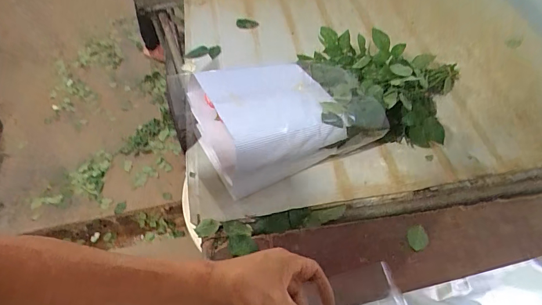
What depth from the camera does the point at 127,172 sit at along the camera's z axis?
1.589 metres

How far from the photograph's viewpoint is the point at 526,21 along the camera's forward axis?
866mm

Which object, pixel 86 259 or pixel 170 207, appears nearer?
pixel 86 259

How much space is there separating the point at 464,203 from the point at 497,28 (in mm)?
513

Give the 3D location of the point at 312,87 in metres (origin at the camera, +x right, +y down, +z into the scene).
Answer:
(0.072, -0.112, 0.649)

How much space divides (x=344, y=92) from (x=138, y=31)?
1.894m

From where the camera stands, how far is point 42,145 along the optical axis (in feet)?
5.658

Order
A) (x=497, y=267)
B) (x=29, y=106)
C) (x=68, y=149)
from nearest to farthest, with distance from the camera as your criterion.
(x=497, y=267)
(x=68, y=149)
(x=29, y=106)

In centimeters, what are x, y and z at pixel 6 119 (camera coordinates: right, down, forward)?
(-129.8, -16.1, 183.3)

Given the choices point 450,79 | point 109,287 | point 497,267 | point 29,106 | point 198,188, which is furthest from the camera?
point 29,106

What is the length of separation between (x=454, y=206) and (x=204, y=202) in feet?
1.397

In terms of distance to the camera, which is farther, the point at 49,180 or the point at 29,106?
the point at 29,106

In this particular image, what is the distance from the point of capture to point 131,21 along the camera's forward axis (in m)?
2.186

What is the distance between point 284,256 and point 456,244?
325 mm

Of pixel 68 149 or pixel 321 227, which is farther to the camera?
pixel 68 149

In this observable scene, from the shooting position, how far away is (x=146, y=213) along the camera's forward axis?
4.966ft

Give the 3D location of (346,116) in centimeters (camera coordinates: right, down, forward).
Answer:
(12.5, -6.0, 61.4)

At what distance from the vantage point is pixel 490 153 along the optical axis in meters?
0.679

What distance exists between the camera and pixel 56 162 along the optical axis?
1.653 m

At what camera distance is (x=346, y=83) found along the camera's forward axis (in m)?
0.659

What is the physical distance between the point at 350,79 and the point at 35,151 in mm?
1625

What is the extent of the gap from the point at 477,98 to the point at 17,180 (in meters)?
1.743

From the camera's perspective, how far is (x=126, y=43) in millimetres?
2068
